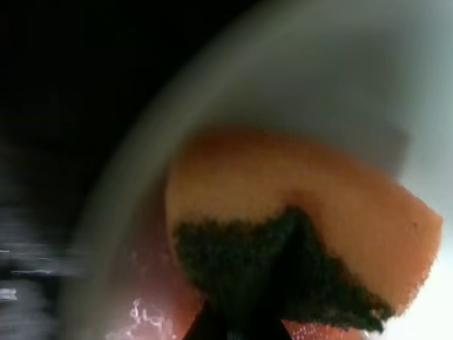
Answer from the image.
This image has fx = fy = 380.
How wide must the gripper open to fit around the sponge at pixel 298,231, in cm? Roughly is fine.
4 cm

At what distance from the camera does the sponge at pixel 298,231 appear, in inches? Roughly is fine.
3 in

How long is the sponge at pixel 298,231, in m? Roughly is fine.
0.07 m

